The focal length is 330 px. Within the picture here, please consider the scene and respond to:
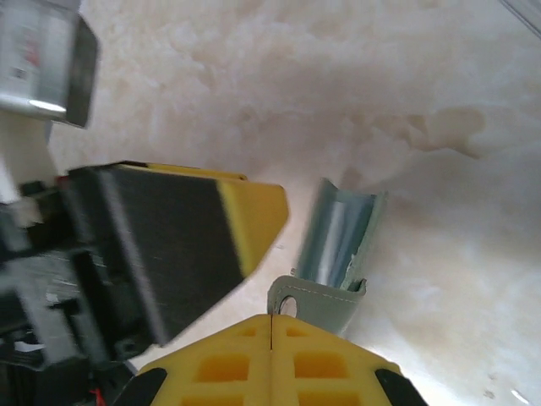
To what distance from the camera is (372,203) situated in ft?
0.67

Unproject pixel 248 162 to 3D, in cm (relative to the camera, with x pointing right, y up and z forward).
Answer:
(-1.8, 3.5, 26.6)

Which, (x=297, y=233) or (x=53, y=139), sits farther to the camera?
(x=53, y=139)

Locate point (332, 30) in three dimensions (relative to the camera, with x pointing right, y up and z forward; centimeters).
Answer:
(4.4, 12.3, 23.2)

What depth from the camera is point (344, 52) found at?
0.23 metres

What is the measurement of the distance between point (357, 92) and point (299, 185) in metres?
0.07

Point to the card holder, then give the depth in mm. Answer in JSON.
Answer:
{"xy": [338, 242], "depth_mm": 214}

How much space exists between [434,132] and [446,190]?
0.113 ft

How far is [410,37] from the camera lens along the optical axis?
0.20m

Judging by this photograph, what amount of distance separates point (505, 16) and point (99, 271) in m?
0.23

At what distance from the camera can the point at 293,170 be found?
0.24 m

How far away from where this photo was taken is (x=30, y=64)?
0.403 feet

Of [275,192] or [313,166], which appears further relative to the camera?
[313,166]

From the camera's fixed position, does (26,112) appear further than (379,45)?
No

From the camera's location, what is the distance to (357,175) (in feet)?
0.70

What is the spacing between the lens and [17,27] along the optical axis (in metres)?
0.12

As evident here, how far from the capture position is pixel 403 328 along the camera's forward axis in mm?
190

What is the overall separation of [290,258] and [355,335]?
0.216 feet
